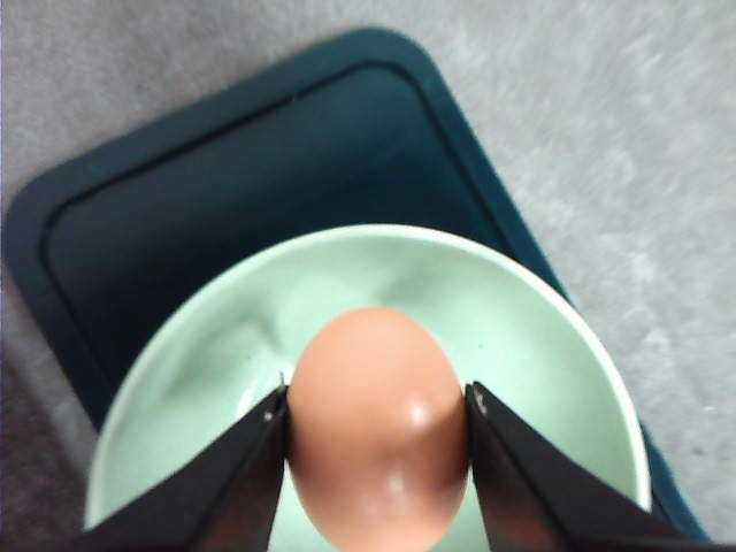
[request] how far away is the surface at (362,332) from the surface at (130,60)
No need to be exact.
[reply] 143 mm or so.
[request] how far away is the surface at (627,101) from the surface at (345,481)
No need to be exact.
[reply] 190 mm or so.
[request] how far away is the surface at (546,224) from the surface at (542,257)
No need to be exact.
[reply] 16 mm or so.
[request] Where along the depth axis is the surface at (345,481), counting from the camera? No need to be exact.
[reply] It's about 107 mm away.
